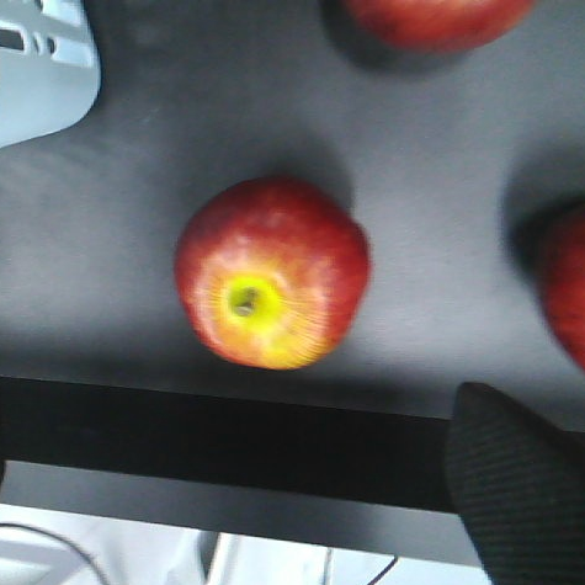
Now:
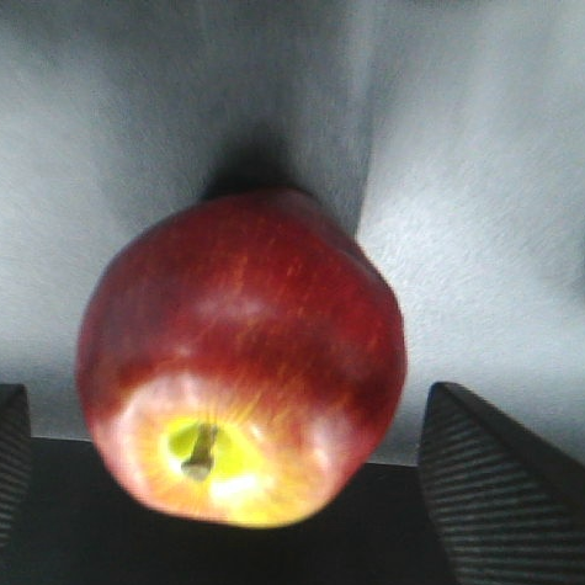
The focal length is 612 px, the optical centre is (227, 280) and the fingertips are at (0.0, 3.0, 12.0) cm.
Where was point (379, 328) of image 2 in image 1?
[351, 230]
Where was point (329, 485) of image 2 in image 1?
[321, 319]
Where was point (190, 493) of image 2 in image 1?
[238, 333]
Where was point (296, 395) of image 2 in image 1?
[300, 254]
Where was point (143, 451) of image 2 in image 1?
[213, 301]
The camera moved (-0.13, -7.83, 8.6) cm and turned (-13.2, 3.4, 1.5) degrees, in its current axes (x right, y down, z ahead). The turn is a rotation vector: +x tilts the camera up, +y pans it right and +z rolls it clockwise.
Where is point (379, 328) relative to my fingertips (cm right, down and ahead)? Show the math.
In image 1: (351, 230)
Lens distortion: small
Without the rotation = (351, 230) rotated by (13.2, -3.4, -1.5) degrees = (315, 81)
Shift in y = 81 - 328 = -247 px
Pixels from centre = 81 - 280 = -199 px
Depth = (focal length * move down - pixels from centre * move ahead) / shift = (612 * (-7.83) - (-199) * 8.6) / (-247) = (-4791.96 - (-1711.4)) / (-247) = -3080.56 / (-247) = 12.5 cm
Right of the camera = (x - centre x) * depth / focal length = (379 - 227) * 12.5 / 612 = 3.1 cm
Down from the camera = (y - centre y) * depth / focal length = (328 - 280) * 12.5 / 612 = 1.0 cm
From the fingertips = (right, down, depth) - fingertips = (3.1, 1.0, 12.5) - (0.0, 3.0, 12.0) = (3.1, -2.0, 0.5) cm
Between the fingers? no
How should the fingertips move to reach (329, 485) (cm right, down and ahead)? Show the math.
In image 1: (321, 319)
Lens distortion: small
Without the rotation = (321, 319) rotated by (13.2, -3.4, -1.5) degrees = (284, 175)
Shift in y = 175 - 485 = -310 px
Pixels from centre = 175 - 280 = -105 px
Depth = (focal length * move down - pixels from centre * move ahead) / shift = (612 * (-7.83) - (-105) * 8.6) / (-310) = (-4791.96 - (-903)) / (-310) = -3888.96 / (-310) = 12.5 cm
Right of the camera = (x - centre x) * depth / focal length = (329 - 227) * 12.5 / 612 = 2.1 cm
Down from the camera = (y - centre y) * depth / focal length = (485 - 280) * 12.5 / 612 = 4.2 cm
From the fingertips = (right, down, depth) - fingertips = (2.1, 4.2, 12.5) - (0.0, 3.0, 12.0) = (2.1, 1.2, 0.5) cm
Between the fingers? maybe
